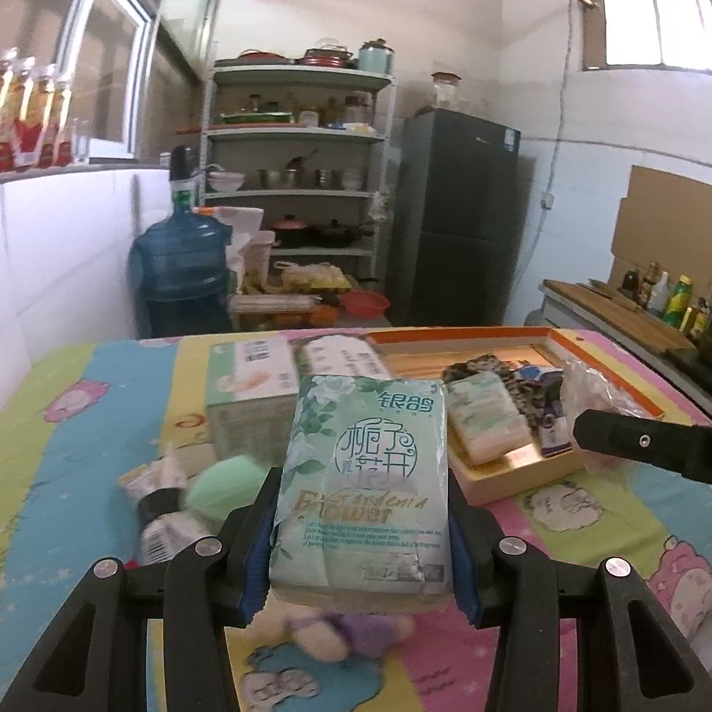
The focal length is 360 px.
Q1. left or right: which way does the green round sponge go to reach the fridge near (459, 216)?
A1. right

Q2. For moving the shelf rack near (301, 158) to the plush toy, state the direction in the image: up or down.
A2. down

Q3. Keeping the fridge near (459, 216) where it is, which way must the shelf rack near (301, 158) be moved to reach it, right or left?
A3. right

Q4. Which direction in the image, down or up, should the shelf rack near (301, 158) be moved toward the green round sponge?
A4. down

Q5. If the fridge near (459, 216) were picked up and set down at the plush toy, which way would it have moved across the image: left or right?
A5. left

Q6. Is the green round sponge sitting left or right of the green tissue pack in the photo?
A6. left

